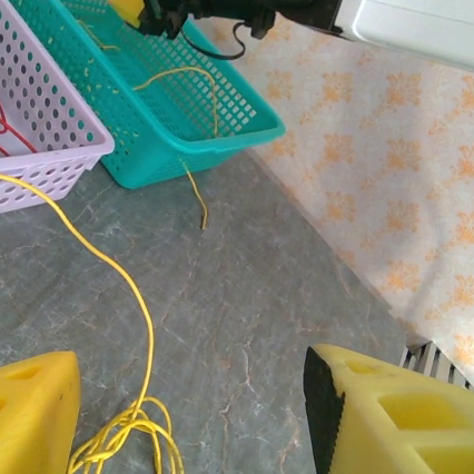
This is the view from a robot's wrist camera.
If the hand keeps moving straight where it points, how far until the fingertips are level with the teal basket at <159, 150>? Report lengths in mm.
311 millimeters
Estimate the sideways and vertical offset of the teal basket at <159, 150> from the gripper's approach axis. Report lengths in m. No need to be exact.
left by 0.03 meters, down by 0.05 meters
